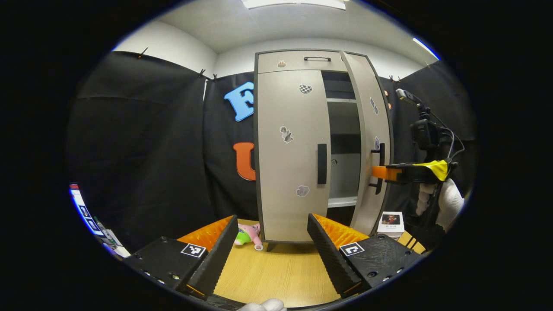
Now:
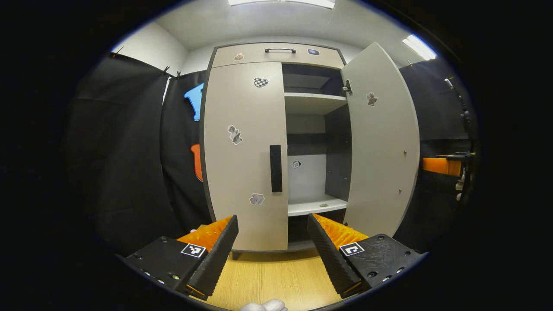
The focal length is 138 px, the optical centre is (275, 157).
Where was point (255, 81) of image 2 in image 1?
[301, 88]
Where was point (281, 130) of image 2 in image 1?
[326, 131]
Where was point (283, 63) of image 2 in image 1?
[322, 71]
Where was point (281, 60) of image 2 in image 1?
[320, 68]
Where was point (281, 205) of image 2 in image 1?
[322, 197]
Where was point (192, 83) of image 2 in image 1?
[230, 85]
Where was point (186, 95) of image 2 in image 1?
[226, 97]
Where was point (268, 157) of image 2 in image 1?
[315, 154]
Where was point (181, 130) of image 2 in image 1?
[223, 129]
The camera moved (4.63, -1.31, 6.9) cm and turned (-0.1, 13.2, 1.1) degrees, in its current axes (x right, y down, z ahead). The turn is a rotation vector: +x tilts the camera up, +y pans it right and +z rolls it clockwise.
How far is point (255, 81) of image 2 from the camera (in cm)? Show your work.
Same point in image 1: (301, 88)
Lens distortion: too large to triangulate
Depth by eye ~ 36.2 cm
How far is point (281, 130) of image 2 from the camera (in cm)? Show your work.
Same point in image 1: (326, 131)
Lens distortion: too large to triangulate
Depth by eye ~ 38.0 cm
